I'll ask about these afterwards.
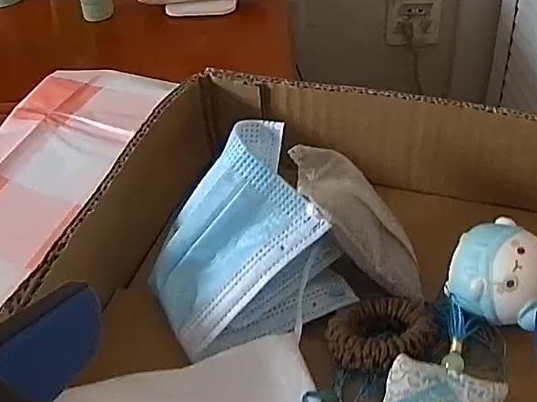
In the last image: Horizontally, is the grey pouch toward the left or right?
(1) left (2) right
2
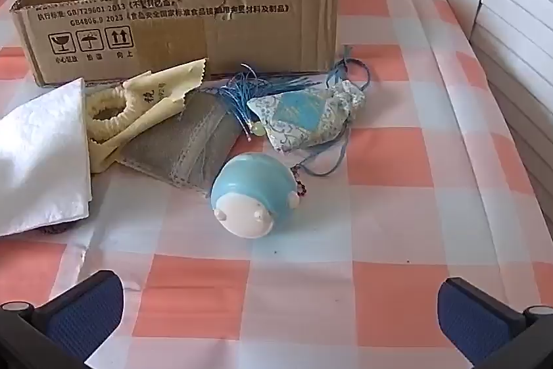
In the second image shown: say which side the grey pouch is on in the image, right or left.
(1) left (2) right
1
